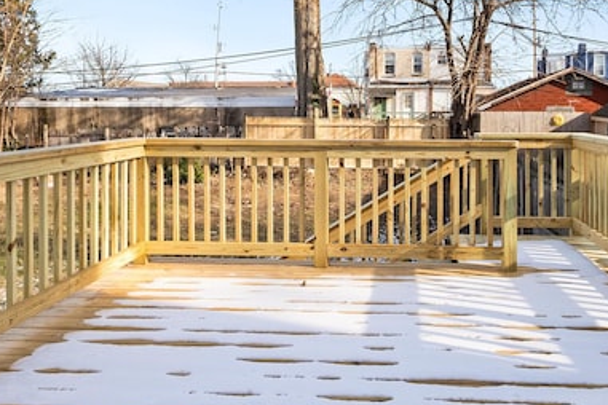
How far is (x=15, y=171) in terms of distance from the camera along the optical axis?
10.2ft

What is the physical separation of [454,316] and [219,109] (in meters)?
19.9

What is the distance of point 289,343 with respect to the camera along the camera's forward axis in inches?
121

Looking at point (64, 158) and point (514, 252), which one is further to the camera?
point (514, 252)

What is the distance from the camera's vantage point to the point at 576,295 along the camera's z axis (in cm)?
391

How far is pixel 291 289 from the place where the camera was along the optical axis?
4080 mm

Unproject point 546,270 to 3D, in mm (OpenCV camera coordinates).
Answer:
(1517, 420, 4579)

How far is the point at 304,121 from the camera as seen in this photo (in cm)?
1264

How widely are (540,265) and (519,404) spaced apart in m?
2.48

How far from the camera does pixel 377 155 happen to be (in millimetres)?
4676

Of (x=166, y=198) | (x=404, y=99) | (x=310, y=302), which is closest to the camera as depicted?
(x=310, y=302)

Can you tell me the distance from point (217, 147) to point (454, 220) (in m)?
1.62

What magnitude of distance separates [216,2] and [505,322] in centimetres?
2711

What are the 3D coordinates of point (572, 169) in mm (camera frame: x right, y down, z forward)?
(2109, -259, 5701)

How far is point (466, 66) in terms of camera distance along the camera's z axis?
11946 millimetres

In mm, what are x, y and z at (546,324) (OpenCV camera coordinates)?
(1106, 553, 3359)

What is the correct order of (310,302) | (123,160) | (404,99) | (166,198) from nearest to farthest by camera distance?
(310,302), (123,160), (166,198), (404,99)

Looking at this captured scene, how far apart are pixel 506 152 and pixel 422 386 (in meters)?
2.36

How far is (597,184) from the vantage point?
5.14 meters

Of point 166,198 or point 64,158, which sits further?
point 166,198

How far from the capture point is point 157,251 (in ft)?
15.8

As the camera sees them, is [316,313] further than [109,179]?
No

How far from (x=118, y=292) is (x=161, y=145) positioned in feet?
3.76
